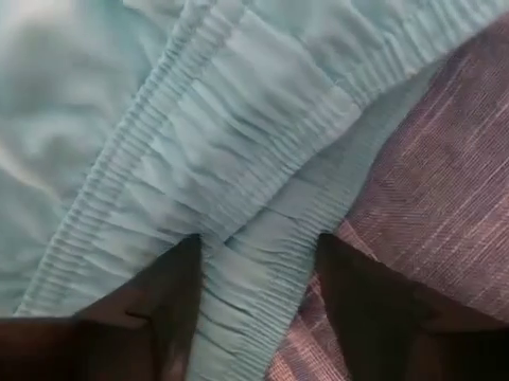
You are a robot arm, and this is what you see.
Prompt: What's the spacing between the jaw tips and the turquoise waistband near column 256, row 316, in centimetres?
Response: 2.0 cm

